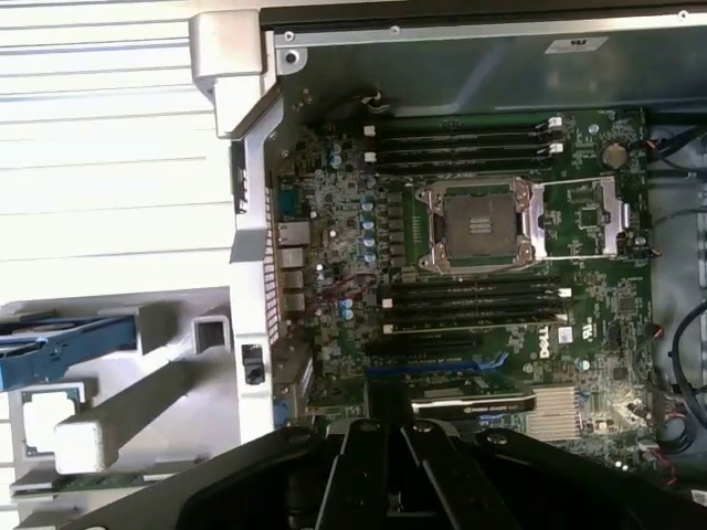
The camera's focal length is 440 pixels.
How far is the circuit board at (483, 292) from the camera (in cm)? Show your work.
Physical size ≈ 30.1 cm
Edge pixels: (285, 301), (650, 286)
Size in pixels = √((650 − 285)² + (301 − 286)²) = 365 px
Depth = focal length × physical size / size in pixels = 440 × 30.1 / 365 = 36.3 cm
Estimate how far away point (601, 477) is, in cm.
9.2
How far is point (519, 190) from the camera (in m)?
0.351
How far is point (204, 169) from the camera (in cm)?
37.3
